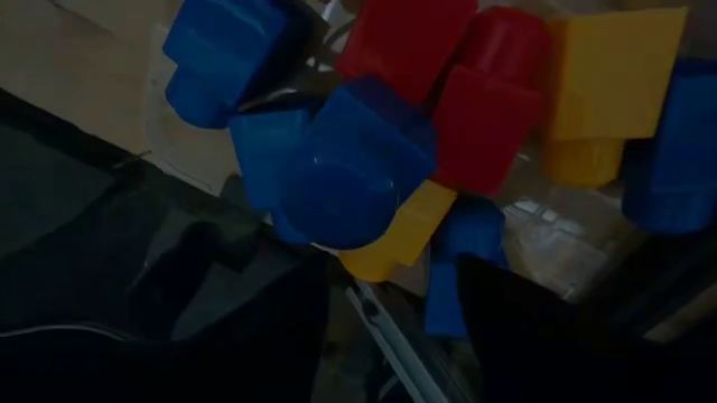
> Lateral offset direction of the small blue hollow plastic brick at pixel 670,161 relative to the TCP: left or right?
right
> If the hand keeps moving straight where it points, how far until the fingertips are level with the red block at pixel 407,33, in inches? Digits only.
1.2
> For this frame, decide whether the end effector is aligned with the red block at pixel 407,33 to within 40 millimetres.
No.
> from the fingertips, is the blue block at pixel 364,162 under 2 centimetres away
No.
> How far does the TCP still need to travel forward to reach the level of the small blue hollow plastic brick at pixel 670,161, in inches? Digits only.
0.8
